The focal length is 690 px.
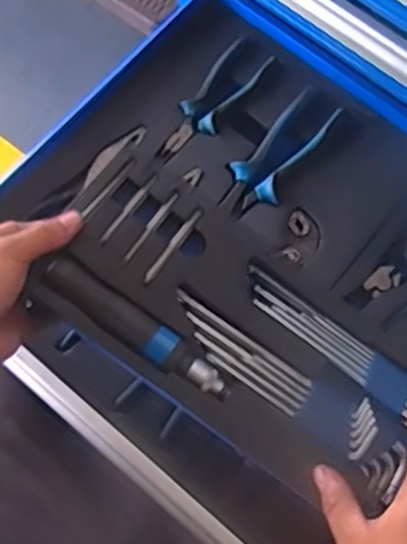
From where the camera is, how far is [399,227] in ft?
2.045

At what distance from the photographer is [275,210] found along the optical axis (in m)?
0.638

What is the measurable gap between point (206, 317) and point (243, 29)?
12.43 inches

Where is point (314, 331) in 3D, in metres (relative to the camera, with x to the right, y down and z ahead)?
(0.090, 0.047, 0.549)

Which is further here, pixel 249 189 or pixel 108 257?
pixel 249 189

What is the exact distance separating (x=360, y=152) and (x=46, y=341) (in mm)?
334

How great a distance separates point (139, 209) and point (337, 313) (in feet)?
0.652

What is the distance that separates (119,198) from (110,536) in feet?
0.824

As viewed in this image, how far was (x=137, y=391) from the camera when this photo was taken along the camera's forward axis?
60.0 centimetres

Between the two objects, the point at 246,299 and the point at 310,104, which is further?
the point at 310,104

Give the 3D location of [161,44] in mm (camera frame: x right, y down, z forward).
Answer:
(-42, -234, 699)

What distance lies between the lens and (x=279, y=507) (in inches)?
22.45

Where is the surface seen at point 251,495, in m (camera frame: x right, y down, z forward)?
(0.040, 0.183, 0.577)

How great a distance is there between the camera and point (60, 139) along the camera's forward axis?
676mm

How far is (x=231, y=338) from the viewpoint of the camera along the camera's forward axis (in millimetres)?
551

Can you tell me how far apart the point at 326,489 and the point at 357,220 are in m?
0.258

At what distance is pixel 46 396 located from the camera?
1.879 ft

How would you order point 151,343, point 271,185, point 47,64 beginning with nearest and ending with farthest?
point 151,343 → point 271,185 → point 47,64

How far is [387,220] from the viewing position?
0.624m

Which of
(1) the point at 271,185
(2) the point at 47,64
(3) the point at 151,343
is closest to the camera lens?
(3) the point at 151,343

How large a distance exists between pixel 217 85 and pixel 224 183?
108mm

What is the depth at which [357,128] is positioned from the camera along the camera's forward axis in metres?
0.645

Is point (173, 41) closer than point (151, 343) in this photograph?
No
